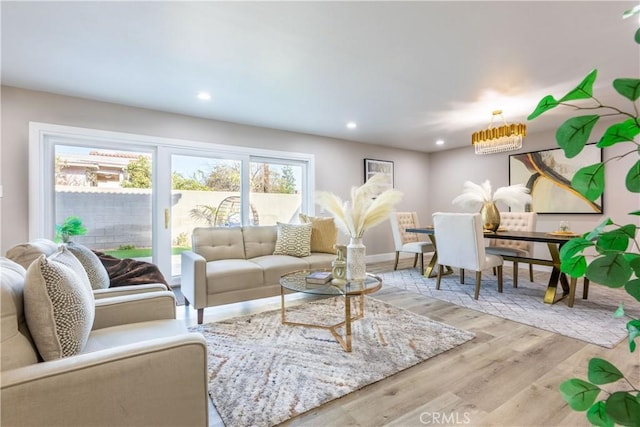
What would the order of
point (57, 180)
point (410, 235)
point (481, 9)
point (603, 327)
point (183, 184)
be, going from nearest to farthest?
point (481, 9)
point (603, 327)
point (57, 180)
point (183, 184)
point (410, 235)

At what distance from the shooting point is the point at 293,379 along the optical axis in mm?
1843

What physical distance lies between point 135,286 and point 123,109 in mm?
2565

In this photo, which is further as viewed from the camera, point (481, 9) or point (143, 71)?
point (143, 71)

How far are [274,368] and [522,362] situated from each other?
165cm

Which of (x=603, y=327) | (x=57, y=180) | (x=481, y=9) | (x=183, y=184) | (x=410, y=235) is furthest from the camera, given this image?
(x=410, y=235)

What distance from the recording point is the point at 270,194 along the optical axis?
4.83 meters

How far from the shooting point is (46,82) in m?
2.95

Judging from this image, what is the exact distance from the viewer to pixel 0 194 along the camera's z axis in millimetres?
2947

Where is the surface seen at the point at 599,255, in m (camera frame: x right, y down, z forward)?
(0.50, 0.07, 0.54)

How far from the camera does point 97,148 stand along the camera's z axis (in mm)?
3561

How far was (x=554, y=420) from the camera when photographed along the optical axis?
151cm

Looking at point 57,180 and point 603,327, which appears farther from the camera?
point 57,180

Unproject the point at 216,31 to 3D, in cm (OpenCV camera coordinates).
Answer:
(-73, -128, 214)

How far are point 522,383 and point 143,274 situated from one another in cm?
279

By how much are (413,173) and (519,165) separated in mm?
1899

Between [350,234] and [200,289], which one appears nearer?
[350,234]

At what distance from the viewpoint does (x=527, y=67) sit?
2.67m

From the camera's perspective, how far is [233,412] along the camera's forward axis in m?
1.56

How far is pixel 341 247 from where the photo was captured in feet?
8.47

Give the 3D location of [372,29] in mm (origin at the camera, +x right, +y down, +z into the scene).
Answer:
(365, -1278, 2121)

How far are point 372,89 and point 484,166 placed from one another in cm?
362

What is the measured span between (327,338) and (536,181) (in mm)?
4595
